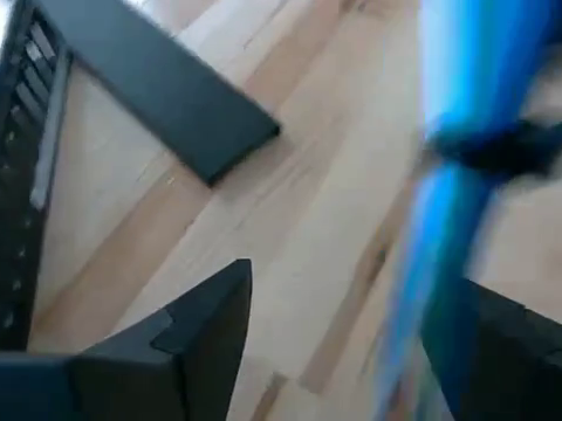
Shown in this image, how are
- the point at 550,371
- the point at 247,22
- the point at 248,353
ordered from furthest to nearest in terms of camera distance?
the point at 247,22 > the point at 248,353 > the point at 550,371

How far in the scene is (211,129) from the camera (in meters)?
0.198

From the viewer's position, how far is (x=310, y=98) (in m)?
0.219

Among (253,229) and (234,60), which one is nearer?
(253,229)

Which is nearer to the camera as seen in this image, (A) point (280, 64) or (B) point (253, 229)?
(B) point (253, 229)

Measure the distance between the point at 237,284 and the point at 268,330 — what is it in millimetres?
75

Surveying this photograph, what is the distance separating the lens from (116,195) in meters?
0.186

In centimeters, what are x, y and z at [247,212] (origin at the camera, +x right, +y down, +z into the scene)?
(-1.6, 0.1, 18.2)

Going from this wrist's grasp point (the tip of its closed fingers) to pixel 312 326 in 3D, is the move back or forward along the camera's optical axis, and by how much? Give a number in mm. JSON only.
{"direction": "forward", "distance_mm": 47}

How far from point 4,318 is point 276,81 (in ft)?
0.574

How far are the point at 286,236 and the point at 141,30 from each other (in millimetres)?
163

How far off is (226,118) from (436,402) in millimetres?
163

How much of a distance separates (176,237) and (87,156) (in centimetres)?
7.0

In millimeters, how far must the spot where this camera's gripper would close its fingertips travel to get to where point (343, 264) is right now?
62

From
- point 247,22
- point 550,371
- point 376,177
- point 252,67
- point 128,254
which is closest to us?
point 550,371

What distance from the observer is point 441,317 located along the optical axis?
0.086m

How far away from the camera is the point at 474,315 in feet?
0.237

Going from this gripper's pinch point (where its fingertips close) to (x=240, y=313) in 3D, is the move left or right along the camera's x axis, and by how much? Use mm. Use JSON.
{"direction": "left", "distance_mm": 24}

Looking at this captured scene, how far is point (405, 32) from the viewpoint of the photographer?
24.9cm

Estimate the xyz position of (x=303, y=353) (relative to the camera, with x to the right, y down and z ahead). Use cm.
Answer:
(0.9, 5.8, 15.1)

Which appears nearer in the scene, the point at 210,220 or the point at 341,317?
the point at 341,317

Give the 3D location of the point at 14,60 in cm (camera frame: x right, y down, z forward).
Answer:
(-12.3, -7.0, 17.9)

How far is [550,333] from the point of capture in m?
0.063

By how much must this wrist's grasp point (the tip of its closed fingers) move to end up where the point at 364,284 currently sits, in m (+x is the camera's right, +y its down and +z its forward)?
(0.023, 0.013, 0.056)

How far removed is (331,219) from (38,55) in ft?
0.567

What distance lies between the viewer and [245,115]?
0.665ft

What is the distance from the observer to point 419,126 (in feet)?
0.686
